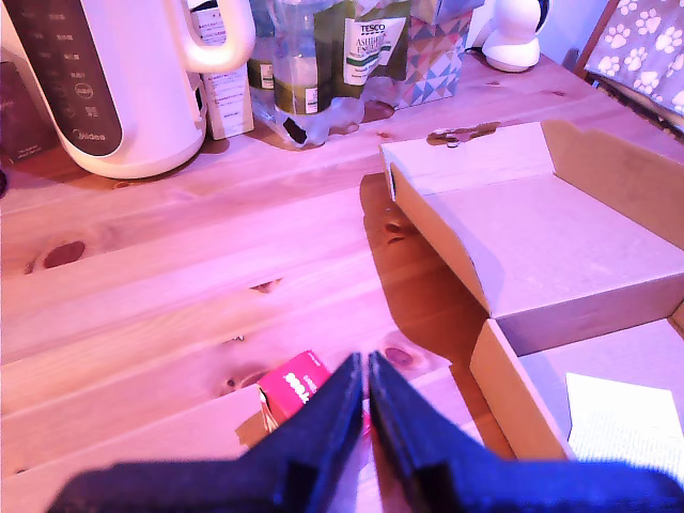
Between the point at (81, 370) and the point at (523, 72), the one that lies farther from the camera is the point at (523, 72).
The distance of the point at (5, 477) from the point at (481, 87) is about 70.5 cm.
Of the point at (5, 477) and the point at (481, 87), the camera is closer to the point at (5, 477).
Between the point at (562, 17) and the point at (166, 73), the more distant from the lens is the point at (562, 17).
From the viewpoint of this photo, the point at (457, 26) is 58.0 cm away.
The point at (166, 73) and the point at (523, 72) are 54.5 cm apart.
